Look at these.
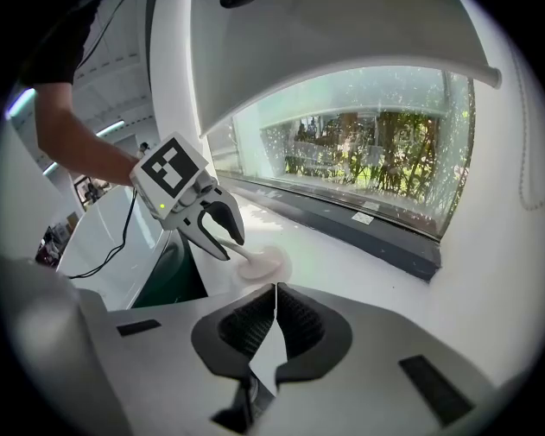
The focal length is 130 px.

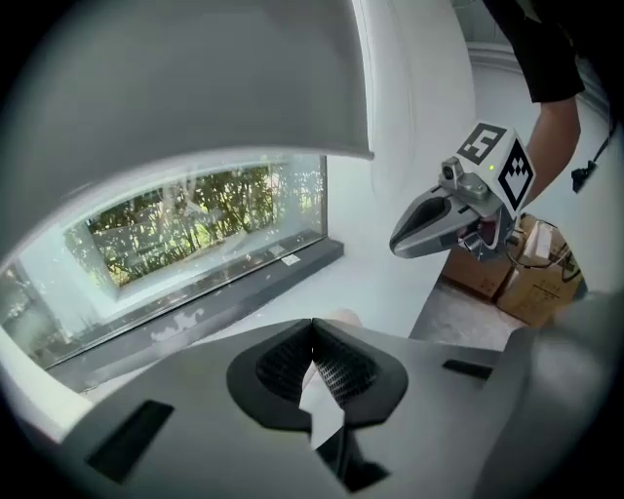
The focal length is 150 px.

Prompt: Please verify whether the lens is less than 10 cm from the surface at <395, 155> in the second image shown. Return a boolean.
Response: false

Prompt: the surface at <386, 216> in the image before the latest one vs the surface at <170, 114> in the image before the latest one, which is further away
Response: the surface at <170, 114> in the image before the latest one

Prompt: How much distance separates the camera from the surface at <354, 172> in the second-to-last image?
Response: 36 cm

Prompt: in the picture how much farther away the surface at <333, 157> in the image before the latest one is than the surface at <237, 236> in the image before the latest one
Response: 17 cm

